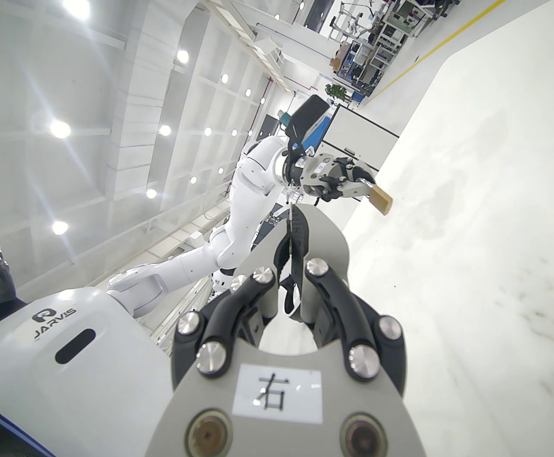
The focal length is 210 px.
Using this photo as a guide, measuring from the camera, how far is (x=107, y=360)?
0.334m

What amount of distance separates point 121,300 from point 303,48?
6906mm

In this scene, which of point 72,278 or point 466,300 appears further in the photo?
point 72,278

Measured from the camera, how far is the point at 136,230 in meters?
4.799

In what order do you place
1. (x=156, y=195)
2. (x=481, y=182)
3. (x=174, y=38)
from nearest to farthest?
(x=481, y=182)
(x=174, y=38)
(x=156, y=195)

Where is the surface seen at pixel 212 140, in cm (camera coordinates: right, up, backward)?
(-199.0, 222.9, -585.9)

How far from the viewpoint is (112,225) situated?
410.9cm

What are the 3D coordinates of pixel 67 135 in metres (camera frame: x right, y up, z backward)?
(-3.129, 1.191, -2.697)

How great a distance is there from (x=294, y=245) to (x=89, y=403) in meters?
0.452

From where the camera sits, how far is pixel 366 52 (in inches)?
202.90

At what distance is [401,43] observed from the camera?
15.728ft

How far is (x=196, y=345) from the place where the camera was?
6.7cm

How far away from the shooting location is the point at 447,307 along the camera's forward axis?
0.704 feet

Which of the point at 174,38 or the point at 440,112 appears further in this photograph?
the point at 174,38

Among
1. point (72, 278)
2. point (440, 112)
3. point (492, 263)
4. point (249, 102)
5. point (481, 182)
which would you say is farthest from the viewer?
point (249, 102)

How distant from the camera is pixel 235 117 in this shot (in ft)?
20.230

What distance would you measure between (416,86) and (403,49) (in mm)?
2971

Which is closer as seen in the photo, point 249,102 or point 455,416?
point 455,416

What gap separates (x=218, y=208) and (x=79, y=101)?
467.9 cm

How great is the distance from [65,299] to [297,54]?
695.7cm

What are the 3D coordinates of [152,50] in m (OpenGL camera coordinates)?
(-2.074, 2.653, -3.040)

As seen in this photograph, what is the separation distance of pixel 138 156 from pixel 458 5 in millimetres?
5923

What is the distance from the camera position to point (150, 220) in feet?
16.526
